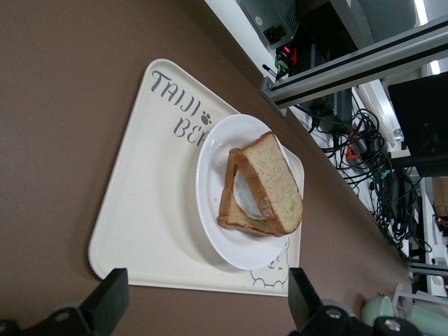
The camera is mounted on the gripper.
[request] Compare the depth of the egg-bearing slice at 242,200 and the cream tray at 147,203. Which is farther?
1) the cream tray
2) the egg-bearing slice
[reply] 2) the egg-bearing slice
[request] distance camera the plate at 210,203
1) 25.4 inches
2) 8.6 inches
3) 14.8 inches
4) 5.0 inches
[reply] 3) 14.8 inches
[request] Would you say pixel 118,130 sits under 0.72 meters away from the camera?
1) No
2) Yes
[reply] 2) Yes
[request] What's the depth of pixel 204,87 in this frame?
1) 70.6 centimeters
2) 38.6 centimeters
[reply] 2) 38.6 centimeters
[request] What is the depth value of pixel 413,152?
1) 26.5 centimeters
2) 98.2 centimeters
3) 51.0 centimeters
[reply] 2) 98.2 centimeters
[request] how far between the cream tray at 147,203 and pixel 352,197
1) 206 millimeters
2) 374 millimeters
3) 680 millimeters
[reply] 3) 680 millimeters
